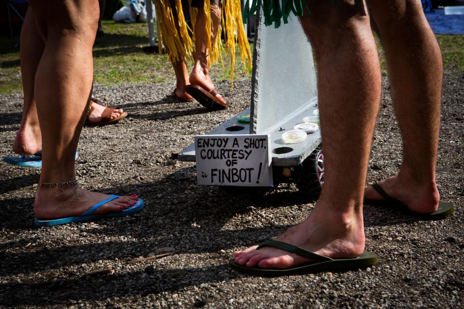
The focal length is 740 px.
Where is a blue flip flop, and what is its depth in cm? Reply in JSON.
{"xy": [91, 216], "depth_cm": 172.1}
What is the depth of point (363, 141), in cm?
139.2
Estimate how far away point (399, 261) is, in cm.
148.6
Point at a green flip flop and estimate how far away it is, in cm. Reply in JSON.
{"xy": [307, 268], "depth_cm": 144.4}
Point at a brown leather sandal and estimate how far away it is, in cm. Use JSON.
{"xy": [206, 97], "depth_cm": 268.5}
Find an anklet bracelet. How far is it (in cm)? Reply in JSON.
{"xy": [59, 183], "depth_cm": 169.2}
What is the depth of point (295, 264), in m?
1.45
